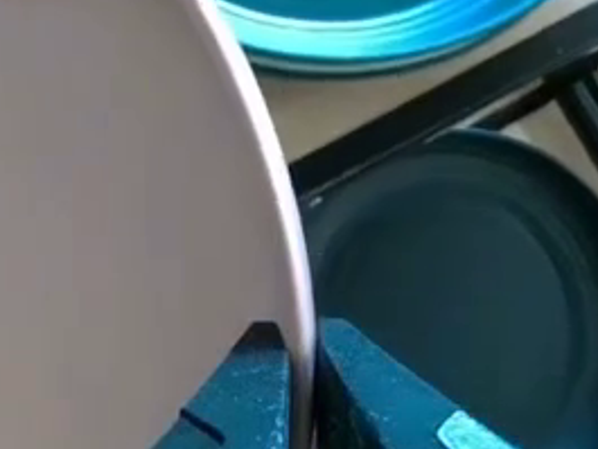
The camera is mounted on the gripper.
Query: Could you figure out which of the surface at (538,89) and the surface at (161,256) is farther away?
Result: the surface at (538,89)
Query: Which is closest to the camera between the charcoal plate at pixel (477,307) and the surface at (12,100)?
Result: the surface at (12,100)
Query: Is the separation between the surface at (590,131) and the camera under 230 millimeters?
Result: no
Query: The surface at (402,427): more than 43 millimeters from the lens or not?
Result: yes
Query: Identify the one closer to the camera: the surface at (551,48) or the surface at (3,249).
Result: the surface at (3,249)
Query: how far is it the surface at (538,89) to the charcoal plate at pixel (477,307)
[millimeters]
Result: about 125 millimeters
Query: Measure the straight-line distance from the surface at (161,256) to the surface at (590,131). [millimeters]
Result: about 342 millimeters
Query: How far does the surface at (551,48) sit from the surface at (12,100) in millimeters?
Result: about 161 millimeters
